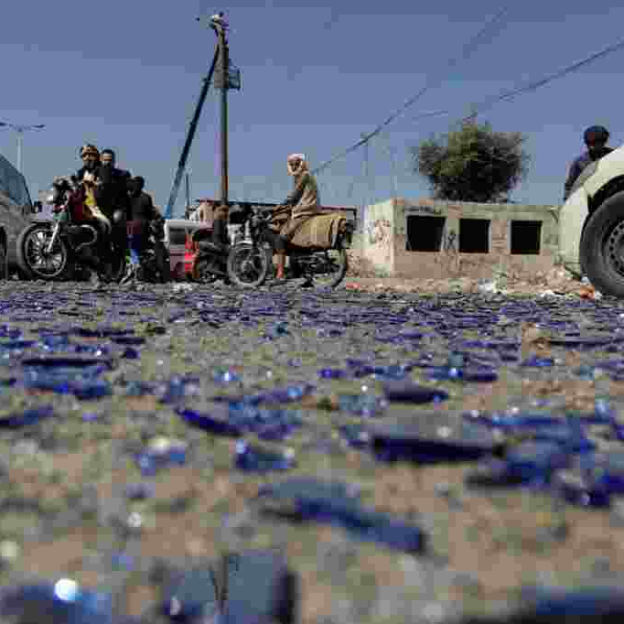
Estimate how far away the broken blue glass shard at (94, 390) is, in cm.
180.2
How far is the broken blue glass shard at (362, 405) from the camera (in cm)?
176.6
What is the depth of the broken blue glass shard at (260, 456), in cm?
125.8
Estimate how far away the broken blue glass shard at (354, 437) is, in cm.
143.8
